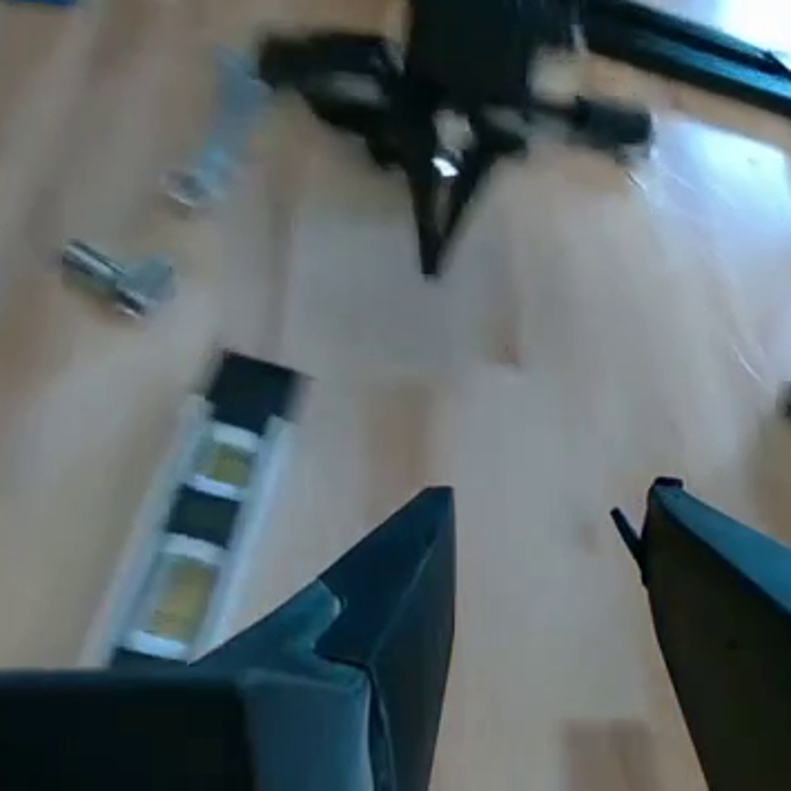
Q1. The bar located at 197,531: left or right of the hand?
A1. left

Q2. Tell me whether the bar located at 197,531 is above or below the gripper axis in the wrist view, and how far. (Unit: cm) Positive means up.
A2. -9.3

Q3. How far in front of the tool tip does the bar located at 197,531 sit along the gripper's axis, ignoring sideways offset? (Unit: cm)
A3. 14.8

